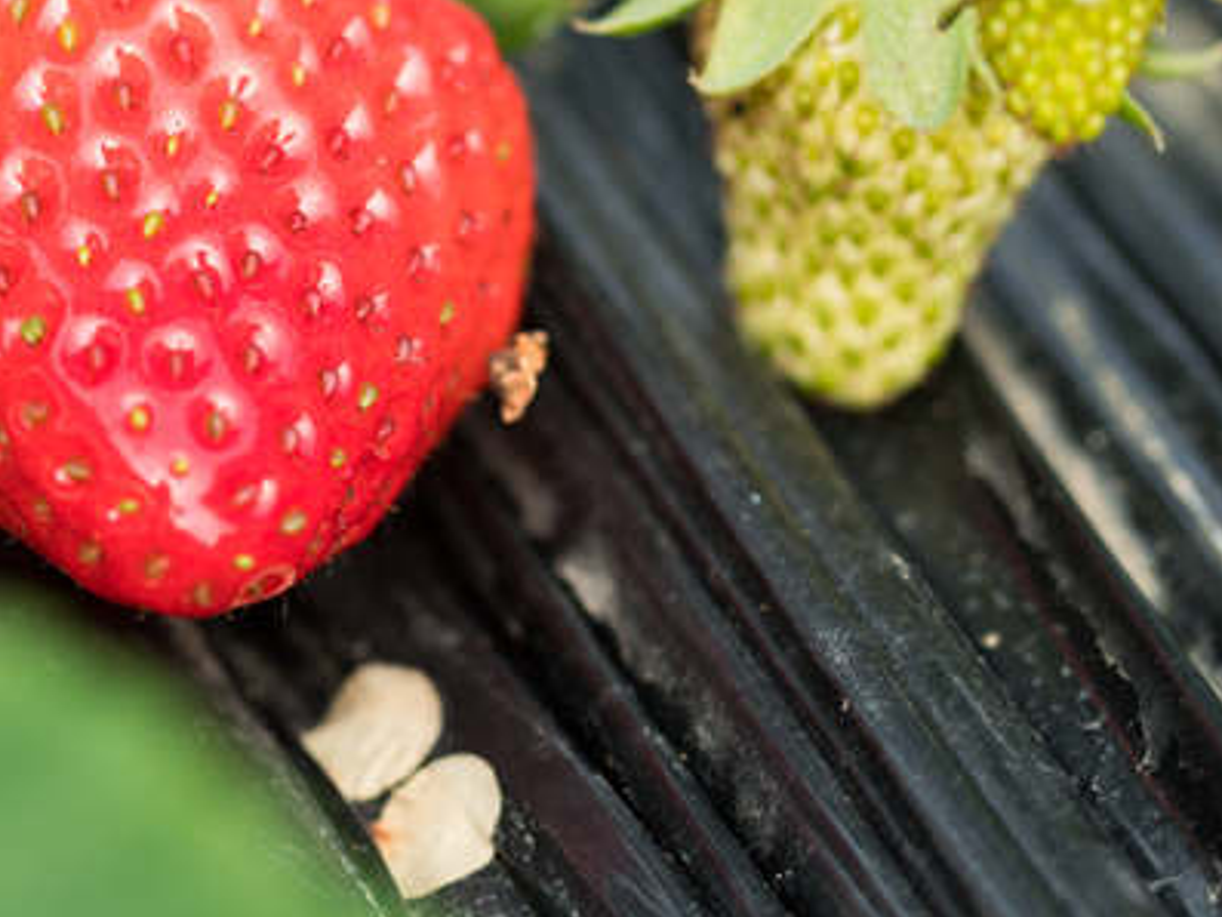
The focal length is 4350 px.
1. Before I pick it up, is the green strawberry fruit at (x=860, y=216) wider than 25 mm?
no
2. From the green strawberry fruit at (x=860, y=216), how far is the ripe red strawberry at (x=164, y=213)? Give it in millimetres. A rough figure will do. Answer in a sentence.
The green strawberry fruit at (x=860, y=216) and the ripe red strawberry at (x=164, y=213) sit about 34 mm from each other.
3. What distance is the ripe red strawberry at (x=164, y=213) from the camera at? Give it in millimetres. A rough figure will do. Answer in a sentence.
The estimated depth of the ripe red strawberry at (x=164, y=213) from the camera is 193 mm.
